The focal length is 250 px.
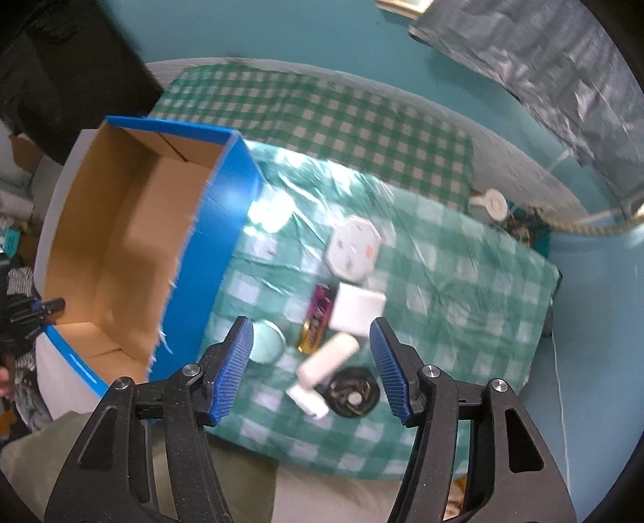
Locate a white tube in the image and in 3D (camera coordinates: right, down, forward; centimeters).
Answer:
(326, 360), at (1.5, 10.2, 23.7)

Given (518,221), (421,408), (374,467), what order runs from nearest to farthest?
1. (421,408)
2. (374,467)
3. (518,221)

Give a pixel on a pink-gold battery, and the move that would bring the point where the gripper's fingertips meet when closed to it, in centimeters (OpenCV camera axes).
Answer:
(318,318), offset (0.6, 2.7, 13.8)

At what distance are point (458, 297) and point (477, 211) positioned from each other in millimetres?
702

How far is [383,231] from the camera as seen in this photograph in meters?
0.284

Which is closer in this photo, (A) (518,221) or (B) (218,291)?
(B) (218,291)

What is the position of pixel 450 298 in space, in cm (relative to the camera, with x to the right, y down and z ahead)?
(17.2, 4.7, 27.2)

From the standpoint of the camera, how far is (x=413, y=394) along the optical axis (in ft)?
0.224

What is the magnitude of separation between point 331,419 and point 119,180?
0.446 meters

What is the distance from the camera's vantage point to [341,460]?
25.2cm

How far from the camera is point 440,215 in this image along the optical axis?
284 millimetres

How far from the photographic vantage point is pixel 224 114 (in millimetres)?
694

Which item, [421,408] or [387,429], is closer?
[421,408]

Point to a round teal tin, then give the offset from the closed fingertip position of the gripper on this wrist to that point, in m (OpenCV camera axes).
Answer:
(264, 342), offset (-0.044, 0.038, 0.086)

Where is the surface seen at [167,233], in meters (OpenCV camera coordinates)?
(-0.194, -0.036, 0.293)

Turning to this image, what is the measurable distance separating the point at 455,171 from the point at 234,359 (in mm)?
769

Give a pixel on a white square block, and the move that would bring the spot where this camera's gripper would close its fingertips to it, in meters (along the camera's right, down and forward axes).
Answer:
(356, 308), offset (0.045, 0.013, 0.122)

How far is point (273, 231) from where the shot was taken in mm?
289

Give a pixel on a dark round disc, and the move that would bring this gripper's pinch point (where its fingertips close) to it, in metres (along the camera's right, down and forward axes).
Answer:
(354, 394), offset (0.046, 0.110, 0.110)

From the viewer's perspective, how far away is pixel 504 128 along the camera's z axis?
52.6 centimetres

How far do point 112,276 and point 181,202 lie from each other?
0.166 m

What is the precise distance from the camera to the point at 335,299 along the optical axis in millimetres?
255
